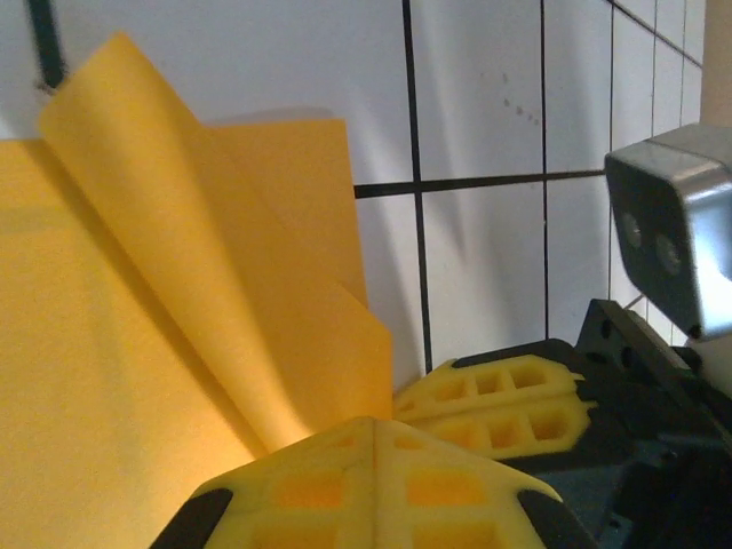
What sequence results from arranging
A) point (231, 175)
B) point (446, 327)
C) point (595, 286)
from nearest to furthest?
point (231, 175) → point (446, 327) → point (595, 286)

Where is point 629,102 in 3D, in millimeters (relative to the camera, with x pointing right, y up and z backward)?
(182, 120, -307)

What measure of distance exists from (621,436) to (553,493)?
0.183 ft

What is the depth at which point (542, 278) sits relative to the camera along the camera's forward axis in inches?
8.90

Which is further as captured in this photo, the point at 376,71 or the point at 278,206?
the point at 376,71

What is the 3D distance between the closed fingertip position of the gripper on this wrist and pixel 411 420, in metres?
0.04

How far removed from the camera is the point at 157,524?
3.80 inches

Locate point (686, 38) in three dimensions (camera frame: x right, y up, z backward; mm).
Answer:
(296, 219, -411)

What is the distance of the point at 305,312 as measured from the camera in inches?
4.57

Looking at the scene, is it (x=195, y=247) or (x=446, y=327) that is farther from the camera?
(x=446, y=327)

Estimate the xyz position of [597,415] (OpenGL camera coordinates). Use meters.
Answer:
(0.059, -0.035, -0.114)

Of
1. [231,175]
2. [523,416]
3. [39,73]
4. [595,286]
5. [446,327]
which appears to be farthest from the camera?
[595,286]

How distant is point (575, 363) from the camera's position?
0.14 metres

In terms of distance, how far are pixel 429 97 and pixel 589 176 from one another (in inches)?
6.13

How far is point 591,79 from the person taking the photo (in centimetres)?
25.5

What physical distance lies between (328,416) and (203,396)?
0.04 metres

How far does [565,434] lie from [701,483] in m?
0.03

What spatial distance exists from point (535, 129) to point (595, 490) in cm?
16.1

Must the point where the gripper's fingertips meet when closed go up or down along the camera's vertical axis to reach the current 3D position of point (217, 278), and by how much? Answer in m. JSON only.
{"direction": "up", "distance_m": 0.034}

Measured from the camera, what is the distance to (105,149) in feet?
0.26

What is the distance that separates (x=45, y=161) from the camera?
7.8cm

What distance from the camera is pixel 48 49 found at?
0.08 meters

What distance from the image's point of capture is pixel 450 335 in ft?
0.56

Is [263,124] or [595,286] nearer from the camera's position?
[263,124]

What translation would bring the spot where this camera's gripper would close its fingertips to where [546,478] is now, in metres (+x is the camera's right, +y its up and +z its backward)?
(0.040, -0.012, -0.009)

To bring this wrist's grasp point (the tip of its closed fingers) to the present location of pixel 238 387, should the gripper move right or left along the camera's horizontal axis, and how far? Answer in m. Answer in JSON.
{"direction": "left", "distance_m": 0.030}

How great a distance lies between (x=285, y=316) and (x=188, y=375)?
1.01 inches
